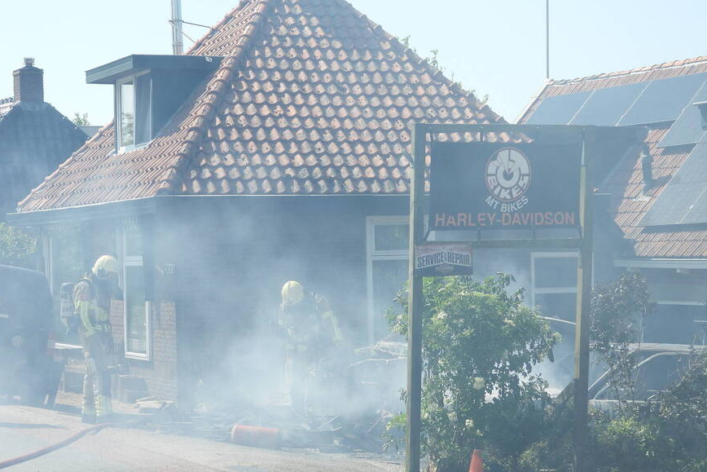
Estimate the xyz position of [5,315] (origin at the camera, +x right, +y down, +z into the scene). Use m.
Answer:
(-4.77, 1.09, 13.67)

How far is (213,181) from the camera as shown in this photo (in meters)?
13.9

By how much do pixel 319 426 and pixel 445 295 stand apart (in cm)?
334

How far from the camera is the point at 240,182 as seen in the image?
14.0 meters

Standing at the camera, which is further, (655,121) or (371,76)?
(655,121)

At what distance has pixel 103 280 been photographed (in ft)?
41.6

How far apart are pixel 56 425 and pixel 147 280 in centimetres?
264

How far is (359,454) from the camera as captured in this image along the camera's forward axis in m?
11.5

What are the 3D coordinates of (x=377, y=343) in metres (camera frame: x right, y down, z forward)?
(0.32, 1.45, 13.49)

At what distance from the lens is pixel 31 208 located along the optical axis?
18.1 metres

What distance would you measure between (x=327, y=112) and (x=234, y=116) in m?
1.60

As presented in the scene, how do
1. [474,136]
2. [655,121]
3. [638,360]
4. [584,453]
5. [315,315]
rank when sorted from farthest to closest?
[655,121] → [474,136] → [315,315] → [638,360] → [584,453]

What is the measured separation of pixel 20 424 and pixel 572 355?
22.2 feet

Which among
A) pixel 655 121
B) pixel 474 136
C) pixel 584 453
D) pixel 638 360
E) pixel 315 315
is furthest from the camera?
pixel 655 121

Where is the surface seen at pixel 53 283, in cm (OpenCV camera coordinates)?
(-552, 87, 1835)

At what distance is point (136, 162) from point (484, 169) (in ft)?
26.1

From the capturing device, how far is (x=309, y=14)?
17.8 meters

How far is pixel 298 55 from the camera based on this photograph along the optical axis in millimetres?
16841

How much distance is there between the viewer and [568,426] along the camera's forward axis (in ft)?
30.3

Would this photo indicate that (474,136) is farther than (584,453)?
Yes

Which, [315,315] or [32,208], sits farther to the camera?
[32,208]

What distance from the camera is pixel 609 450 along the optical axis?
8.76m

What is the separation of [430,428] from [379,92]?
331 inches
